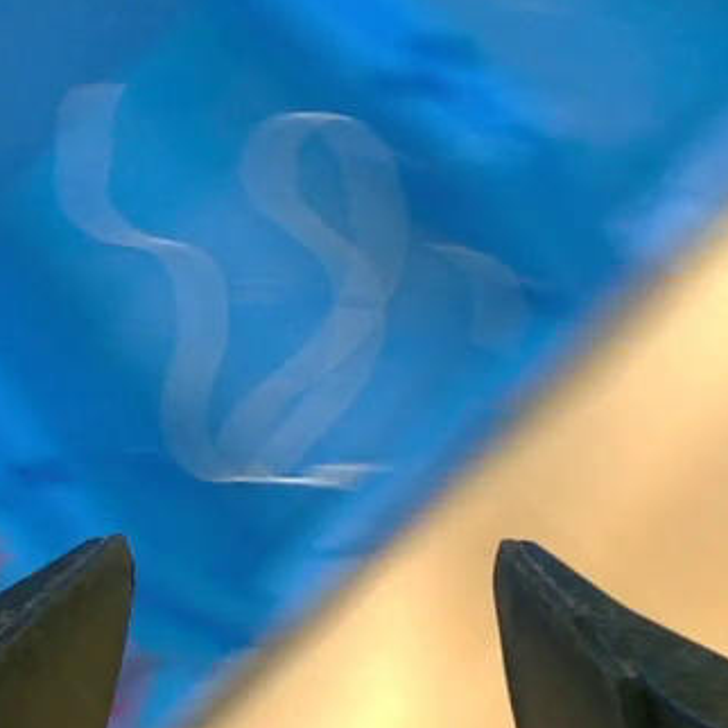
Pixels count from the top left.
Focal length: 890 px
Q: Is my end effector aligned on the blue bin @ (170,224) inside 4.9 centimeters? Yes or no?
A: no
